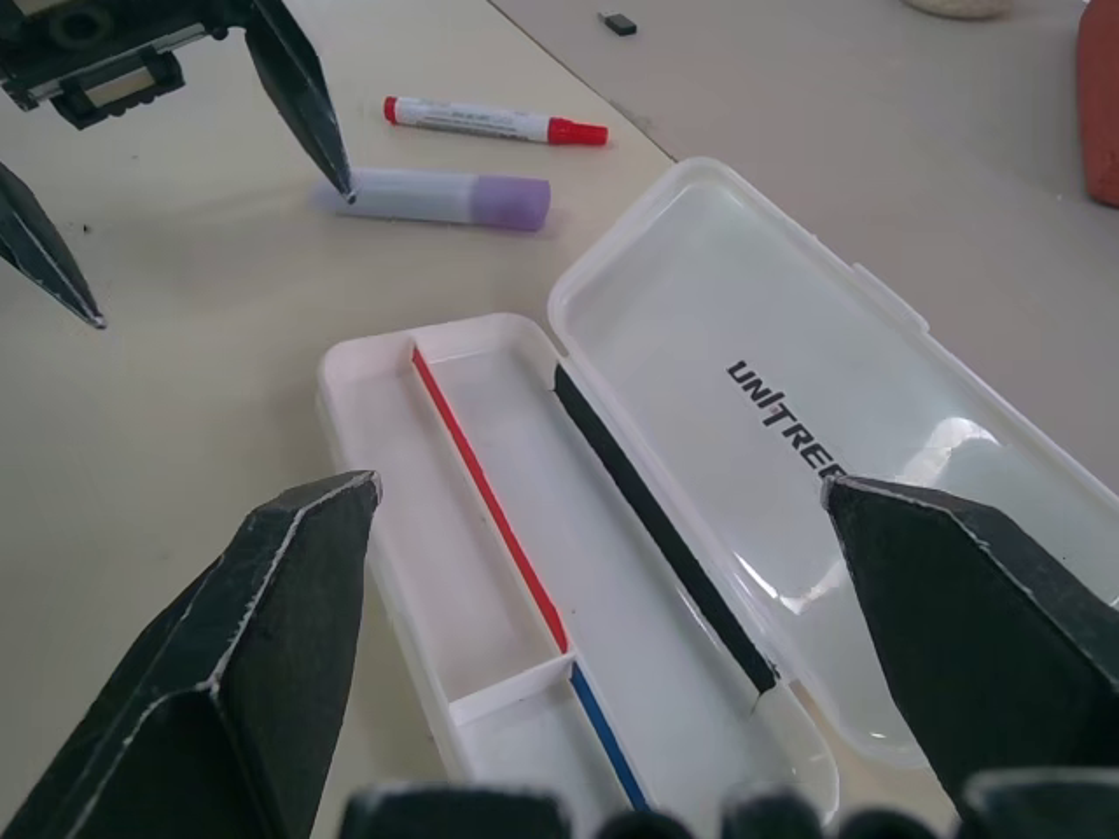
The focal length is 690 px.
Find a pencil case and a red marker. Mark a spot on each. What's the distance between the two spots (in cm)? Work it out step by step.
Pencil case: pixel (576, 525), depth ≈ 22.4 cm
Red marker: pixel (495, 123), depth ≈ 37.3 cm
Offset across the image ≈ 19.9 cm
Depth offset = 37.3 − 22.4 = 14.9 cm
Total distance = √(offset across the image² + depth offset²) = √(19.9² + 14.9²) = 24.9 cm
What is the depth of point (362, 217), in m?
0.333
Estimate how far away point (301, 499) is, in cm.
8.0
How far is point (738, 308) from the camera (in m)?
0.219
